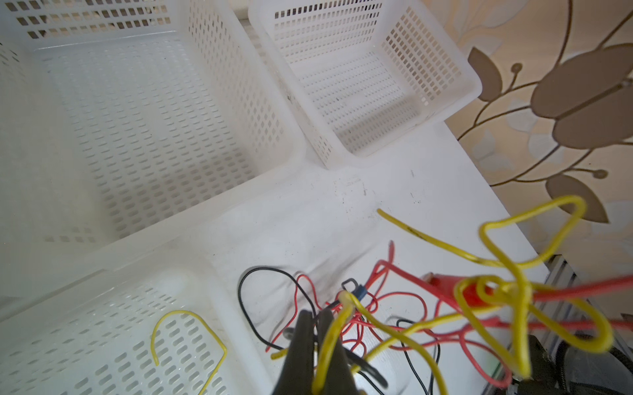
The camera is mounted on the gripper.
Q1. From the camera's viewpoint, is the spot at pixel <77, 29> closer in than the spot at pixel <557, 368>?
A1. Yep

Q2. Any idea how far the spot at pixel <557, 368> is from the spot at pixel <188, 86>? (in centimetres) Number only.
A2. 72.7

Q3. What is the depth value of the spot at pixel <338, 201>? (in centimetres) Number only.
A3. 35.8

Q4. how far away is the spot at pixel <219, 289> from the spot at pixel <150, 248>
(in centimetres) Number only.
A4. 6.3

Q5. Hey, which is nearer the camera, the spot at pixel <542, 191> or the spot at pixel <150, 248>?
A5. spot at pixel <150, 248>

